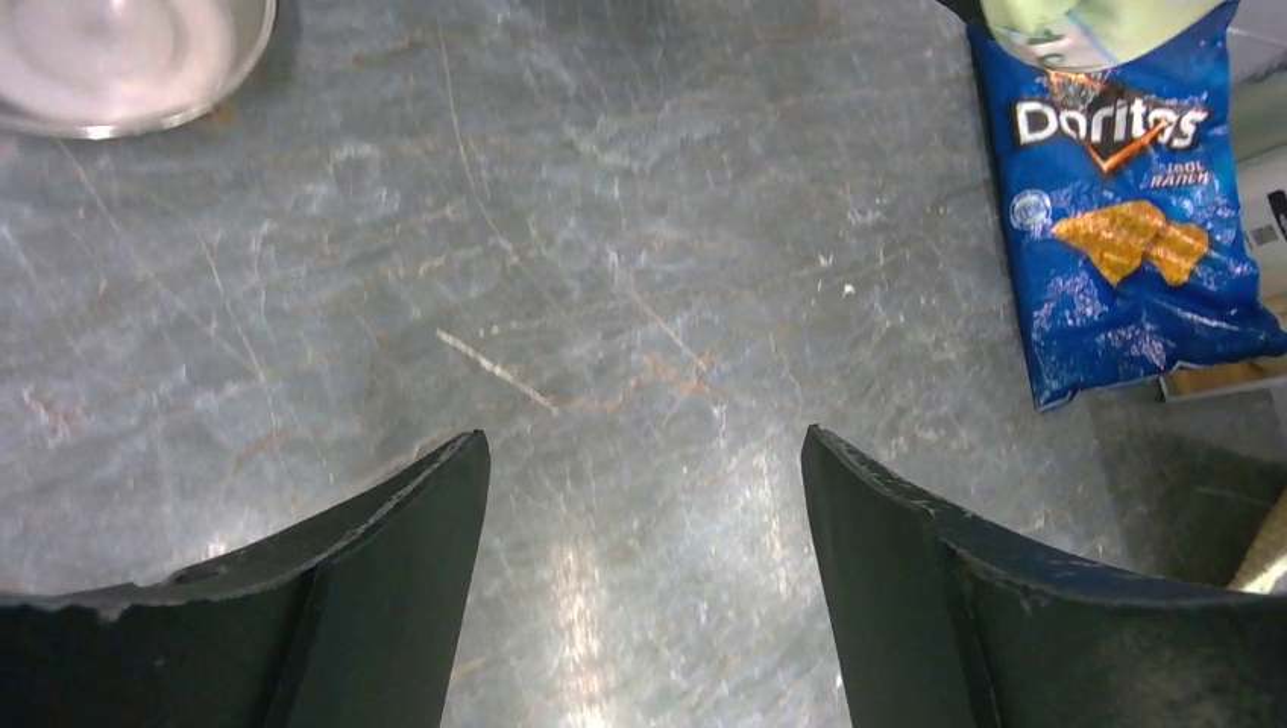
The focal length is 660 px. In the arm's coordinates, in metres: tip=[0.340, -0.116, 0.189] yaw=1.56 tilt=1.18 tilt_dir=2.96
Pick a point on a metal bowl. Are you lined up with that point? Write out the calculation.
Metal bowl: at (105, 128)
Going straight down, the gripper lands at: (498, 496)
Offset right in the image ≈ -0.173 m
Offset up in the image ≈ 0.143 m
Image right, in the arm's axes = (cos(yaw), sin(yaw)) = (cos(1.56), sin(1.56)) = (0.011, 1.000)
Image up, in the arm's axes = (-sin(yaw), cos(yaw)) = (-1.000, 0.011)
Move = offset right · image right + offset up · image up = -0.173 · (0.011, 1.000) + 0.143 · (-1.000, 0.011) = (-0.145, -0.171) m
New position = tip + move = (0.340, -0.116) + (-0.145, -0.171) = (0.195, -0.287) m
Distance to move = √((-0.145)² + (-0.171)²) = 0.224 m
Lined up (within 0.02 m)? 0.224 ≥ 0.02, so no
